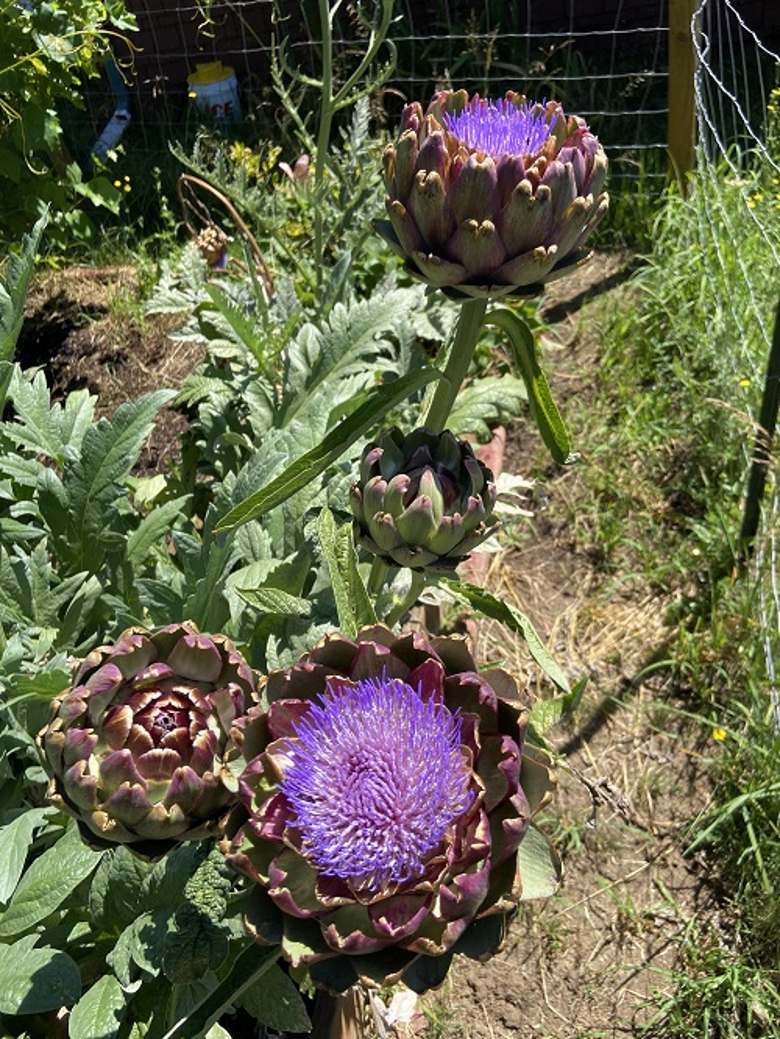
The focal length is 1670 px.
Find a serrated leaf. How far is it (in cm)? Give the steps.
Location: (326, 450)
Edge pixels: (217, 531), (432, 368)
Size in the image = √((432 - 217)² + (531 - 368)²) = 270 px
True size ≈ 14.1 cm
Distance = focal length · true size / size in the image = 1670 · 14.1 / 270 = 87.2 cm
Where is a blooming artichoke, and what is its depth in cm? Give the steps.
Location: (384, 807)
Edge pixels: (359, 978), (409, 635)
Size in the image = √((409 - 359)² + (978 - 635)²) = 347 px
True size ≈ 15.4 cm
Distance = focal length · true size / size in the image = 1670 · 15.4 / 347 = 74.1 cm
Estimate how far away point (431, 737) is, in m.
0.755
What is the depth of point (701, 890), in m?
1.282
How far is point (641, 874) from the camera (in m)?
1.299
